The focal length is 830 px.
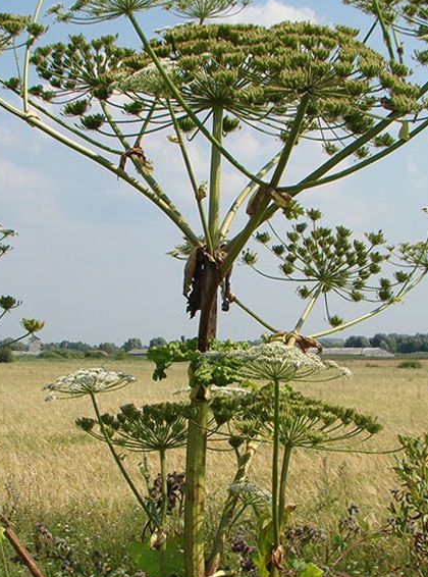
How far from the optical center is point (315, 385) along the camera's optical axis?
51.7 m

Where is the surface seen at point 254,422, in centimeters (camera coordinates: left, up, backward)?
(-15, -51, -317)

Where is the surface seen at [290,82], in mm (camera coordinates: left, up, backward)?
(-256, 684, -2823)

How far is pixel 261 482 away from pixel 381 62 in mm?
9143

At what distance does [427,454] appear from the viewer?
3.30 metres

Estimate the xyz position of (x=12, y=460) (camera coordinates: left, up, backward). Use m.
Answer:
(3.65, -3.12, -14.99)

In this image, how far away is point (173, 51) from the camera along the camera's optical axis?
3.27 metres

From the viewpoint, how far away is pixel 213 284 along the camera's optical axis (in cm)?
333

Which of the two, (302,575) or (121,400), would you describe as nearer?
(302,575)

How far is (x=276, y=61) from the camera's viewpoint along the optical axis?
287 cm

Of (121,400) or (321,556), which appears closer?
(321,556)

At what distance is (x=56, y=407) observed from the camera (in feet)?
100

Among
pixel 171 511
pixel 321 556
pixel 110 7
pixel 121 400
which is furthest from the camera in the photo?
pixel 121 400

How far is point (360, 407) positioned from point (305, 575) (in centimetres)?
2735

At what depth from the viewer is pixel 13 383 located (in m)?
48.1

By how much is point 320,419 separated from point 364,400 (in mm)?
32061

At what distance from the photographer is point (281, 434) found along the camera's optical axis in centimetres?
312

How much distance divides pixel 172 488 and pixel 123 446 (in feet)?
3.97

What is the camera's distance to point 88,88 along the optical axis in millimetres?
3542

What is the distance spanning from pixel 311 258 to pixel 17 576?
4480 millimetres

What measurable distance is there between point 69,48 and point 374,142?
1403mm

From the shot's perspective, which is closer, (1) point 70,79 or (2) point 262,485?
(1) point 70,79

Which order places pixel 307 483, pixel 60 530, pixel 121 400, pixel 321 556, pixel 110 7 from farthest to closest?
pixel 121 400 > pixel 307 483 > pixel 60 530 > pixel 321 556 > pixel 110 7
